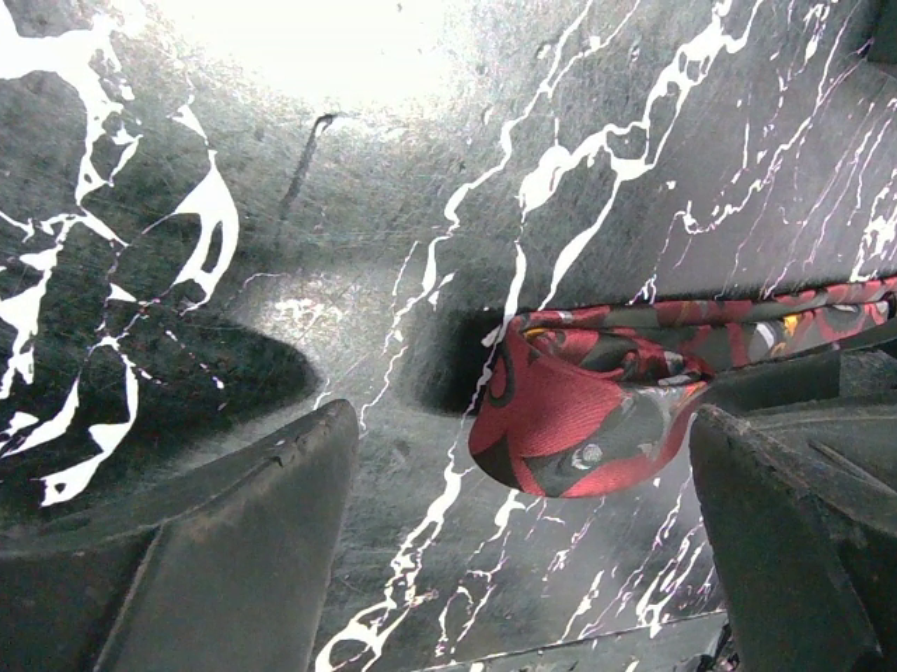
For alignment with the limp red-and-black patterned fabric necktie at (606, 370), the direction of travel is right.
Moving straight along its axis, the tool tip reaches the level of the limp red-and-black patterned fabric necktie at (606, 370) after 2.8 cm.
